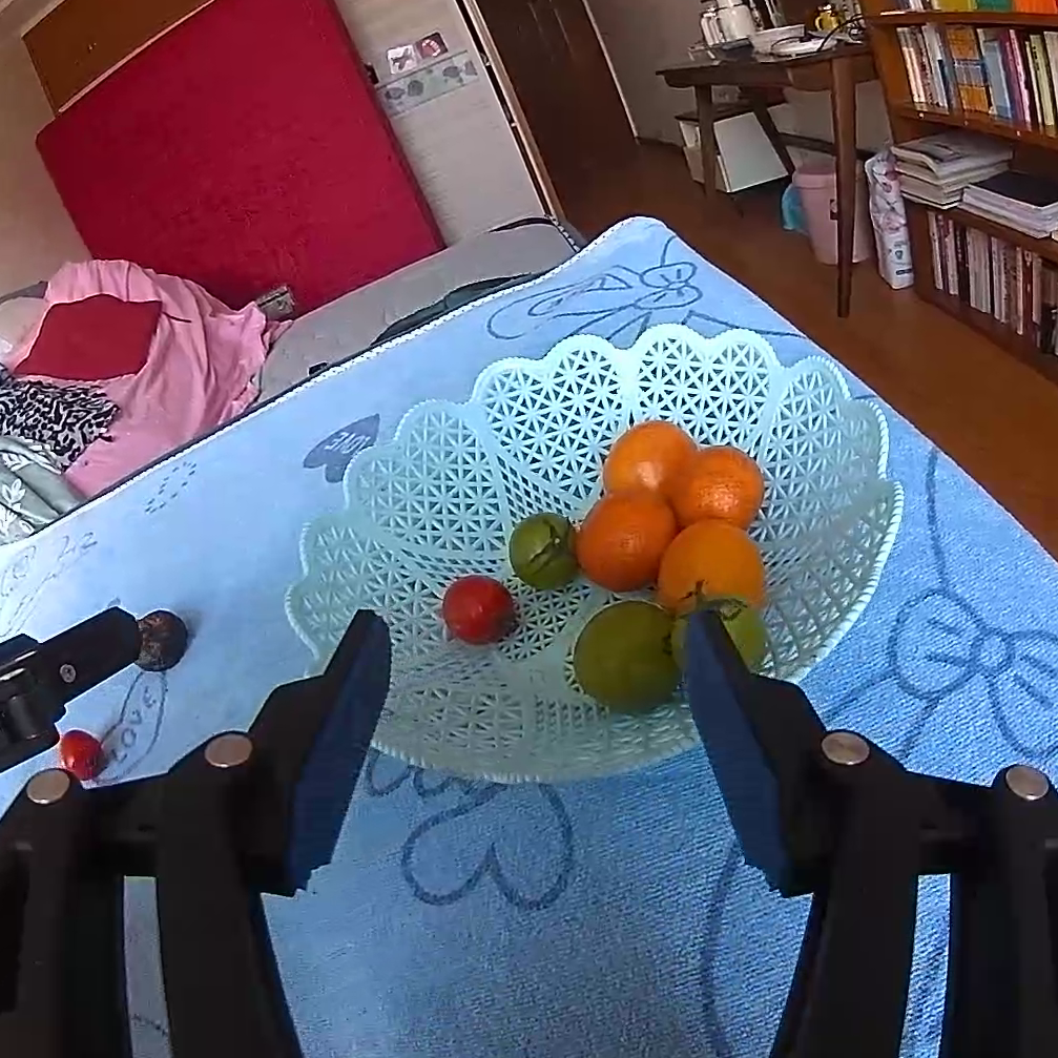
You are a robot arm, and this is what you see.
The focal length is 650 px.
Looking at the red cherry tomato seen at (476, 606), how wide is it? 2.8 cm
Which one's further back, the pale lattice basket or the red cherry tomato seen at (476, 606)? the pale lattice basket
